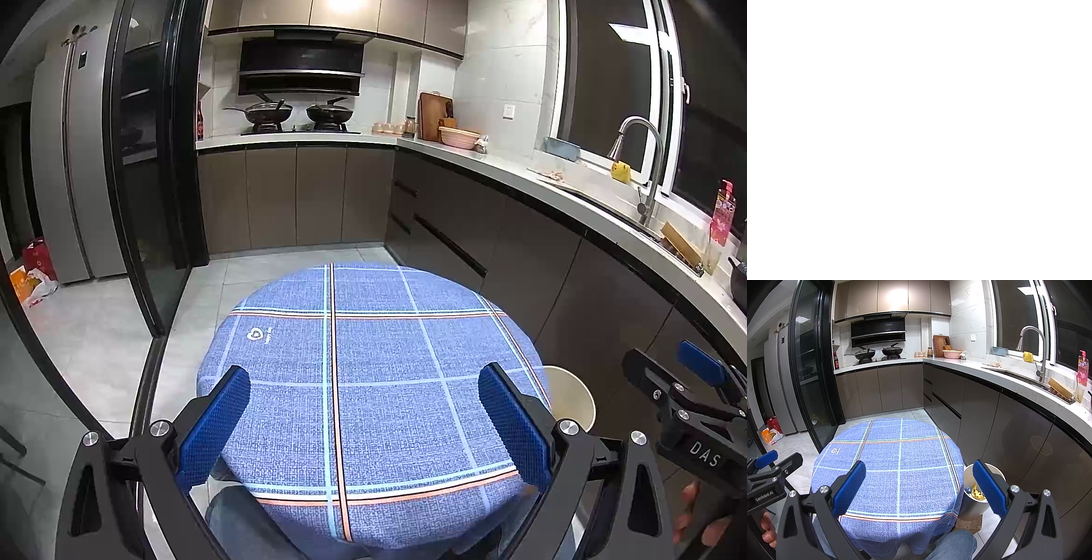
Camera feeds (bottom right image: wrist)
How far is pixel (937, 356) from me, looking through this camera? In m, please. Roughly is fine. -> 1.9
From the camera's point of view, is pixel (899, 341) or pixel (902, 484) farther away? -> pixel (899, 341)
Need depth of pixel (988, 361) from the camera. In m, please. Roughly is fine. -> 1.2
